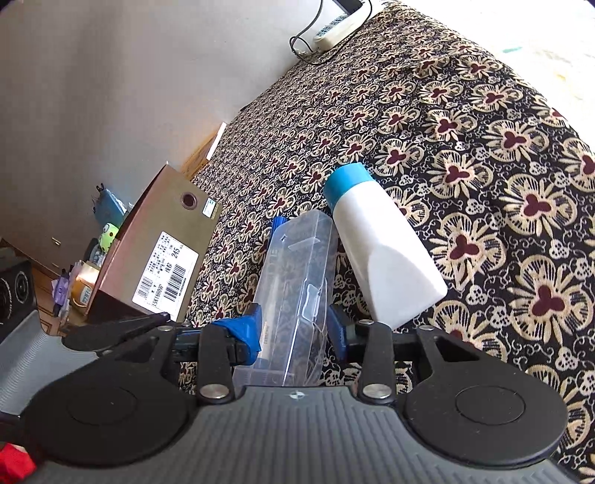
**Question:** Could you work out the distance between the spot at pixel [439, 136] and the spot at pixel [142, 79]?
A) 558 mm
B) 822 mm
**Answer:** B)

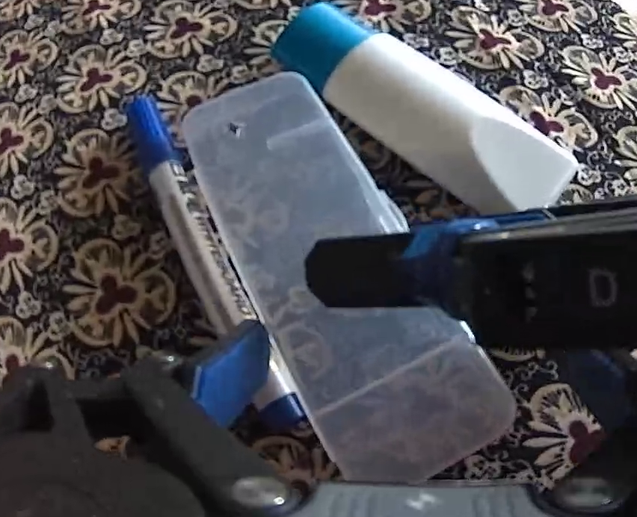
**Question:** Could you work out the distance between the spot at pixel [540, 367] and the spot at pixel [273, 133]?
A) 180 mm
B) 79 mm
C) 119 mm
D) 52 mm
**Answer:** C)

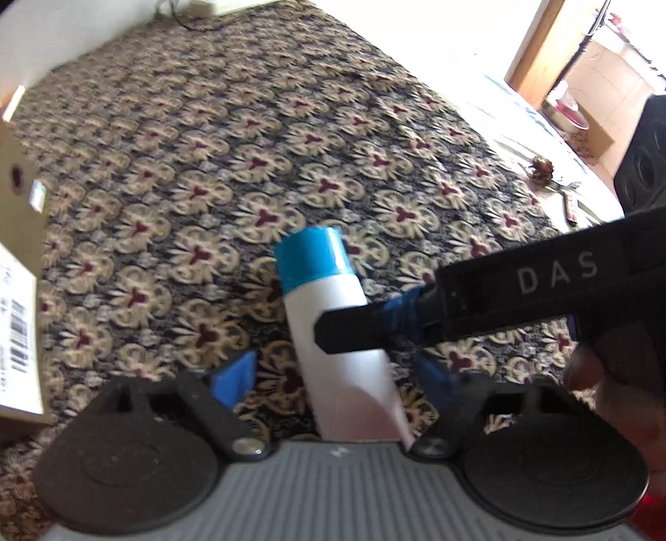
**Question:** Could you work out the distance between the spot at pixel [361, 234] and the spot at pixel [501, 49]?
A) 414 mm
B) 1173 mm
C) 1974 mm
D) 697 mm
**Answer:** B)

